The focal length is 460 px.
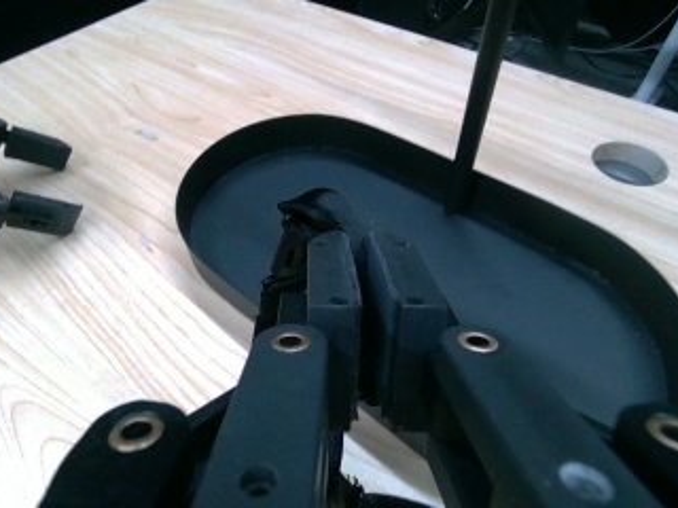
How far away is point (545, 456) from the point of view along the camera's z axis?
0.167 ft

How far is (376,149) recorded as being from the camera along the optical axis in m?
0.327

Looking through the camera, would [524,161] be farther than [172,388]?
Yes

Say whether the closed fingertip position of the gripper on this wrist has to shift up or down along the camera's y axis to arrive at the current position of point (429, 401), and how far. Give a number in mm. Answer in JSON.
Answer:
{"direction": "down", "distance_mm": 18}

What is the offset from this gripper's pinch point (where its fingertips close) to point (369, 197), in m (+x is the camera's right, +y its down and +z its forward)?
(0.017, -0.045, 0.202)

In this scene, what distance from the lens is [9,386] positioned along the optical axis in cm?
23.2

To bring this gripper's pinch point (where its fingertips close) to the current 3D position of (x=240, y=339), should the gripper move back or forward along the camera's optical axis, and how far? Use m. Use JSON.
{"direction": "forward", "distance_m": 0.137}

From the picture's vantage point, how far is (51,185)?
1.097 feet

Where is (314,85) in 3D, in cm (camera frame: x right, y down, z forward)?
(-2.2, -15.2, 41.4)

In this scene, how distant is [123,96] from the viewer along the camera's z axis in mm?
412

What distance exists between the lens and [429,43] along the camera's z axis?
0.462m

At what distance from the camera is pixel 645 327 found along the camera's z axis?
246mm

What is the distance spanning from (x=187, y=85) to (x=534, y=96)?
1.008 feet

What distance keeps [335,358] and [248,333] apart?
0.592 ft

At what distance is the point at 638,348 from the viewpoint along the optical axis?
0.240m

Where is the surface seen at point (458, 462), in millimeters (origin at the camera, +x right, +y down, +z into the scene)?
(18, 31, 69)

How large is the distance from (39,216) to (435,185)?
25.2 cm

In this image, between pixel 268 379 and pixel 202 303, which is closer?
pixel 268 379

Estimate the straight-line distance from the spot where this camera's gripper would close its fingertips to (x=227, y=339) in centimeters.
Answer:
15.7

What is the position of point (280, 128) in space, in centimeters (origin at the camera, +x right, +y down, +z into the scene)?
(-4.3, -9.2, 33.4)

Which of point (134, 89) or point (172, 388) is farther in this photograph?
point (134, 89)

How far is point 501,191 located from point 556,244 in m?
0.045

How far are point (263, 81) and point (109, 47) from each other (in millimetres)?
189

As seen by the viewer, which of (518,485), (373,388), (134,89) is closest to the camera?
(518,485)

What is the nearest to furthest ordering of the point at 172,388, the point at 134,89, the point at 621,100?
the point at 172,388, the point at 621,100, the point at 134,89

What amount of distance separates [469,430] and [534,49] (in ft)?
6.336

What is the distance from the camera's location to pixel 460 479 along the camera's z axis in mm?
67
